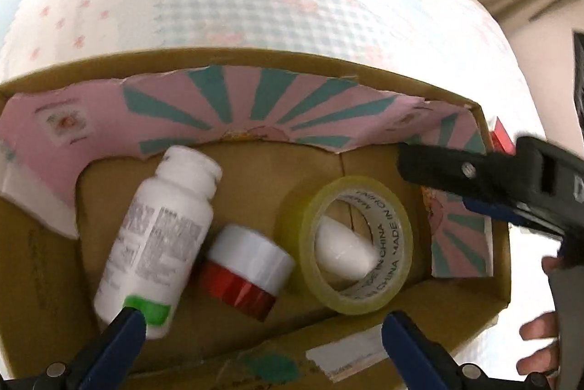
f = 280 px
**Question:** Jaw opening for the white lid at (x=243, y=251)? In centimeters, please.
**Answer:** 2.6 centimeters.

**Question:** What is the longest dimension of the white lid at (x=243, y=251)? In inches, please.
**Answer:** 1.8 inches.

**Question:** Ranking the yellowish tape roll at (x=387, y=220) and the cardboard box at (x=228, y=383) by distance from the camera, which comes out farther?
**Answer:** The yellowish tape roll.

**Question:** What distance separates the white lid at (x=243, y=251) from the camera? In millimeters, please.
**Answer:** 151 millimeters.

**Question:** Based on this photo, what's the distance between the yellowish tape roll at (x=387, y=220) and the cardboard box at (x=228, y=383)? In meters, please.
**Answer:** 0.160 meters.

